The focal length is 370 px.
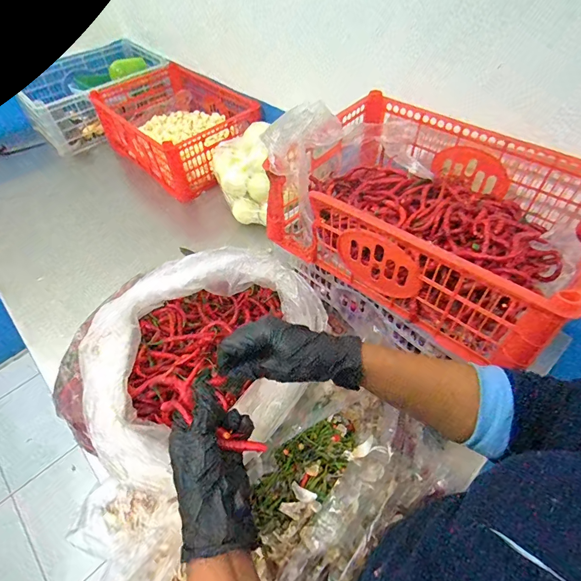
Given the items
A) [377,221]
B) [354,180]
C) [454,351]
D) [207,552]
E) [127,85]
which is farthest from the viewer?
[127,85]

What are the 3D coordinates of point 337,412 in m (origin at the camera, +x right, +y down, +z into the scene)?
(0.061, 0.159, 0.479)

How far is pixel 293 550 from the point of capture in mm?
384

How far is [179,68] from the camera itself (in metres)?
1.03

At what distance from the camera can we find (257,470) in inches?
16.57

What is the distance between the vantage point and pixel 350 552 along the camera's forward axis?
1.280 ft

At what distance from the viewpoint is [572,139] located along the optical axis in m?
0.45

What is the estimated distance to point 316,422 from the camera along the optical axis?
463 mm

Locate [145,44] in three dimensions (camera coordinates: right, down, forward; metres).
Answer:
(-0.474, -0.802, 1.198)

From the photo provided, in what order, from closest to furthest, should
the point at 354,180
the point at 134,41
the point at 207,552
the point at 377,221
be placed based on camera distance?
the point at 207,552, the point at 377,221, the point at 354,180, the point at 134,41

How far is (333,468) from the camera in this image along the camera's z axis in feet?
1.39

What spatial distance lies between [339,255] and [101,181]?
100.1 cm

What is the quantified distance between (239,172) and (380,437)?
573 mm

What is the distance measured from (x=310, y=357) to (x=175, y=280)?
0.850 ft

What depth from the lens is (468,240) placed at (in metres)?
0.48

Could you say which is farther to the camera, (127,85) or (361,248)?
(127,85)

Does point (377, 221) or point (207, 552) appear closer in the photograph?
point (207, 552)

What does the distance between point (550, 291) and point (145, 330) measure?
1.867 feet

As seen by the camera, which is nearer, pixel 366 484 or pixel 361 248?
pixel 366 484

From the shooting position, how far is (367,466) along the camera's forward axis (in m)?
0.44

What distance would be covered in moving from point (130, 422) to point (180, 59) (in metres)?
1.12

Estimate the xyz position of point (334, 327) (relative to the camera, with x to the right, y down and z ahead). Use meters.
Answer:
(0.078, 0.066, 0.656)

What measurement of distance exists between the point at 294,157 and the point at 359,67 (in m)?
0.26
